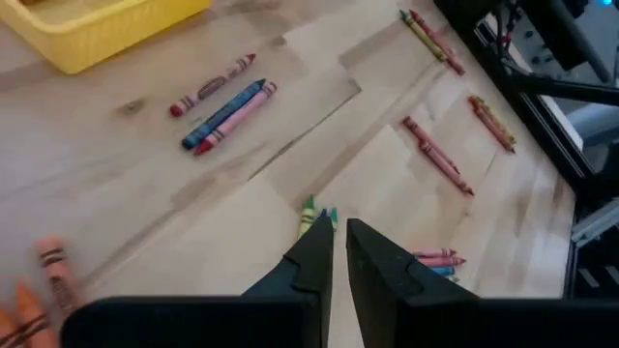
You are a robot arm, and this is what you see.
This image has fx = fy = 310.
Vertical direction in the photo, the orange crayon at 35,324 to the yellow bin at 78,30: up.
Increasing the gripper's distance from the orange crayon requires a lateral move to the right.
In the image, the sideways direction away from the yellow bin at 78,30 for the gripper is right.
